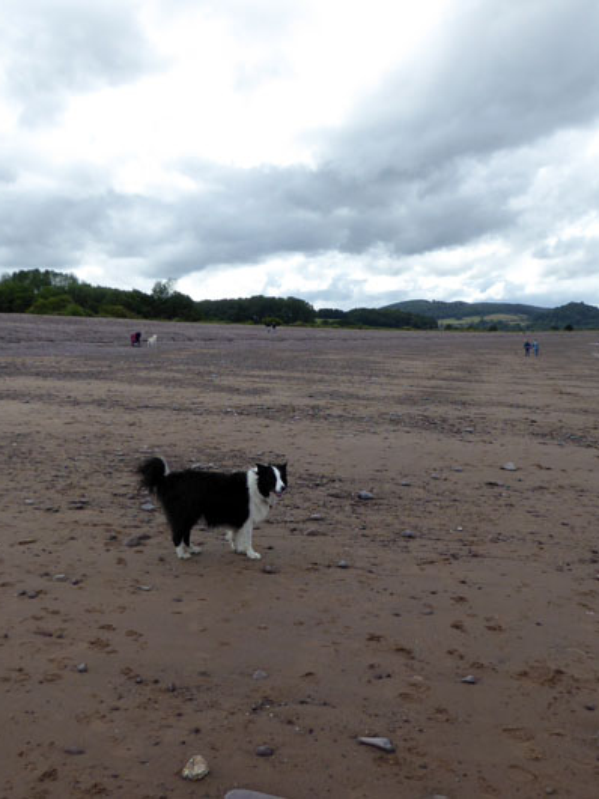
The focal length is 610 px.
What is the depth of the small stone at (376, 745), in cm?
336.1
